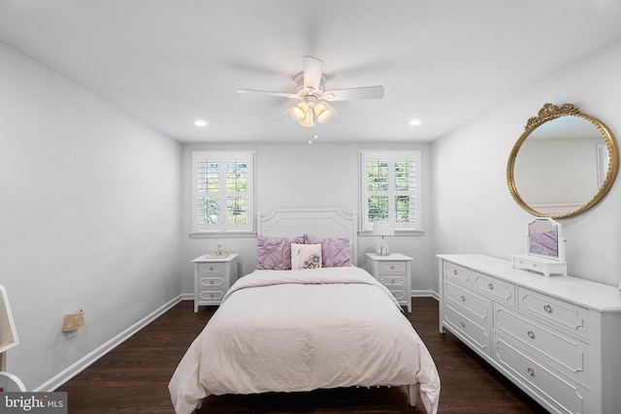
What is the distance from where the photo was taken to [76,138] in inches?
87.6

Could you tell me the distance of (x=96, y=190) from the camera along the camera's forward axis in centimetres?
244

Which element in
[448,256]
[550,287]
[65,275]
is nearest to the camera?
[550,287]

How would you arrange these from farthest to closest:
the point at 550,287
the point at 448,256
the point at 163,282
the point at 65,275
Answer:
the point at 163,282 > the point at 448,256 > the point at 65,275 > the point at 550,287

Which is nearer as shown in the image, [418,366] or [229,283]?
[418,366]

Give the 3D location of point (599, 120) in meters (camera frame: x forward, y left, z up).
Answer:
(1.80, -2.01, 0.60)

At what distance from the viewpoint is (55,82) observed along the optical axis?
205cm

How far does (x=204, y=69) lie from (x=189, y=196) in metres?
2.58

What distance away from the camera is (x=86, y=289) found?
91.0 inches

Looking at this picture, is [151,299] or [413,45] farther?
[151,299]

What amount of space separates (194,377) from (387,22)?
8.15 ft

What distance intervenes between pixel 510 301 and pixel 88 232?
11.7 ft

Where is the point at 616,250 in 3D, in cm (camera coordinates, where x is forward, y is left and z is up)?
(170, -201, -29)

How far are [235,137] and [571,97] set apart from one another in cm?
361

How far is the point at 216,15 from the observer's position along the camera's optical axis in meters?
1.46

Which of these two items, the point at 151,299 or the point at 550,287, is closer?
the point at 550,287

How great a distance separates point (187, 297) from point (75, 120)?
285cm

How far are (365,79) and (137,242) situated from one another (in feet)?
9.93

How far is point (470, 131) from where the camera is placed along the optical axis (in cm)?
318

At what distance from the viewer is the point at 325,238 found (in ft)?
12.9

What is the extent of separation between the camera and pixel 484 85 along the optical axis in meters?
2.29

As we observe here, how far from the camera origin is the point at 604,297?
1.48 metres

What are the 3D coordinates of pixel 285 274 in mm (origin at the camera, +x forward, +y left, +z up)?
(2723, 261, -715)
